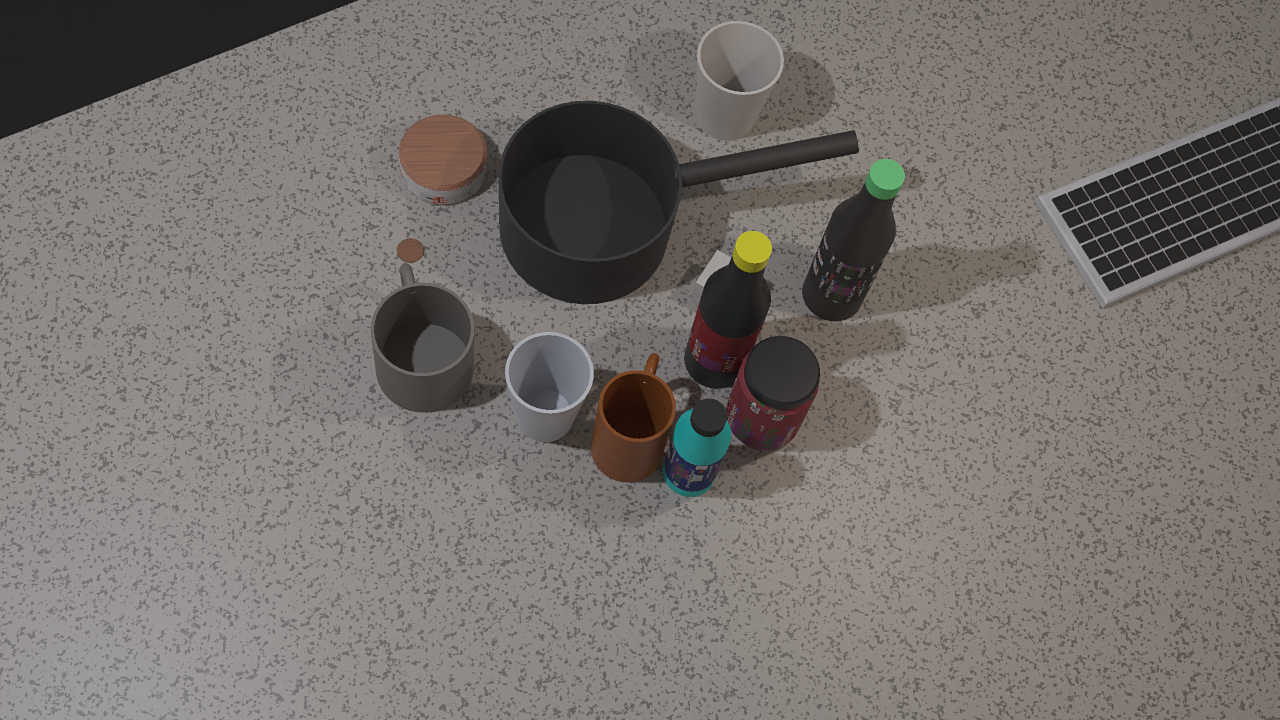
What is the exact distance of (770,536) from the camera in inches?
59.06

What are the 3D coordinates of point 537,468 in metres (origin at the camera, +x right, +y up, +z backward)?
(-0.093, -0.099, -1.505)

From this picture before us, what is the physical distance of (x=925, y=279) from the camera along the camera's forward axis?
5.321ft

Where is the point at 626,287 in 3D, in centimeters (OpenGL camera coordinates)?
(-1.3, 6.9, -156.4)

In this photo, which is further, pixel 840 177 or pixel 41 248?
pixel 840 177

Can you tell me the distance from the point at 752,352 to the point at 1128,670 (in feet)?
1.458

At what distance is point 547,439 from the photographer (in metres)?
1.507

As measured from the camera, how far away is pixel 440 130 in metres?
1.597

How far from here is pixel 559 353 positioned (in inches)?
58.04

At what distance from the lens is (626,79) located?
168.2cm

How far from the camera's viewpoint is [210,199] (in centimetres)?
158.3

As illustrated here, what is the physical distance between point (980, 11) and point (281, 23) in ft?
4.519

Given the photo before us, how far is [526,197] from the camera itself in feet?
5.288

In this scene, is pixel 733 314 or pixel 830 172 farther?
pixel 830 172

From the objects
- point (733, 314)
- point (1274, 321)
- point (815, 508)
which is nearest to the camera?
point (733, 314)

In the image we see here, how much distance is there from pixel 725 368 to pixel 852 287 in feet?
0.461

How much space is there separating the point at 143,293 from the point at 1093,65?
3.263 feet
